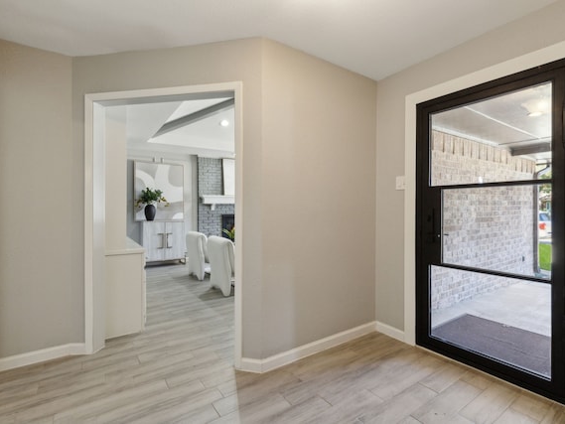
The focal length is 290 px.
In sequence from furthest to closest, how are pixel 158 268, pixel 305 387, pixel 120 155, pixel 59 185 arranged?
1. pixel 158 268
2. pixel 120 155
3. pixel 59 185
4. pixel 305 387

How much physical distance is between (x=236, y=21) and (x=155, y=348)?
261 centimetres

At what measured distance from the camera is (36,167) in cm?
223

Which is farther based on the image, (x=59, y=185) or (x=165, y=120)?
(x=165, y=120)

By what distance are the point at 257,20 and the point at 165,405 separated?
2486 mm

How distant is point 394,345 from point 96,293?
2.54 m

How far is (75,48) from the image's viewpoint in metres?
2.21

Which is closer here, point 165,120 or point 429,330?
point 429,330

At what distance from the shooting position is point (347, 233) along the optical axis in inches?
104

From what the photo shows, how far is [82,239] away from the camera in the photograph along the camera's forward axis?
2350 millimetres

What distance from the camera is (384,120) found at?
2.76 m

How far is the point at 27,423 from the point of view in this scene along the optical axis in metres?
1.62

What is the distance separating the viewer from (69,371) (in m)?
2.12

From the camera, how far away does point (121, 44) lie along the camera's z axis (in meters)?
2.18

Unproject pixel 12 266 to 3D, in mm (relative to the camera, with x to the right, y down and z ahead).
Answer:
(-1994, 403, 2175)

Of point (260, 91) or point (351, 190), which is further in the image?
point (351, 190)

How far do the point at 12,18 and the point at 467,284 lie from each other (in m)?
3.87

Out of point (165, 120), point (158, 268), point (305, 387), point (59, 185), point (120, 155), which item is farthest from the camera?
point (158, 268)

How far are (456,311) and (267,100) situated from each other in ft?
8.15

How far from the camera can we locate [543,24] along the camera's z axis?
5.92 feet

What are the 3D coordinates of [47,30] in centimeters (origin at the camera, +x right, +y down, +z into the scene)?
(-160, -123, 200)

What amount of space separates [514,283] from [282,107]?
92.7 inches

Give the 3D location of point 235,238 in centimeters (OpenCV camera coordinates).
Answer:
(-35, 20, 219)
